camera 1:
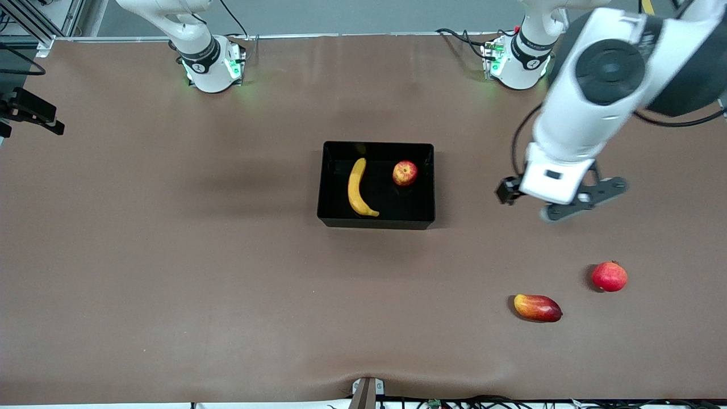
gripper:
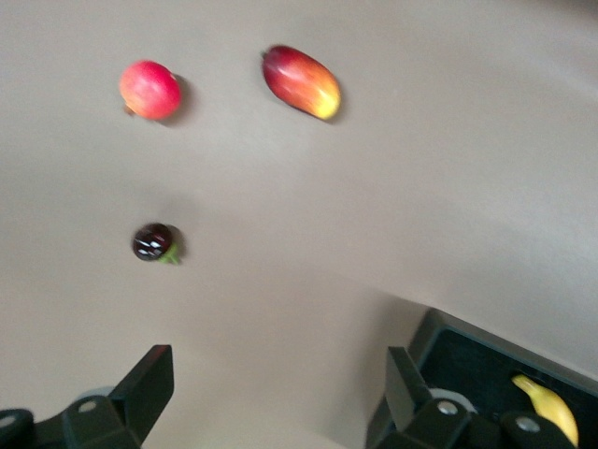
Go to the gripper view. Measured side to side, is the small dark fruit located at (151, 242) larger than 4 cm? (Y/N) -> Y
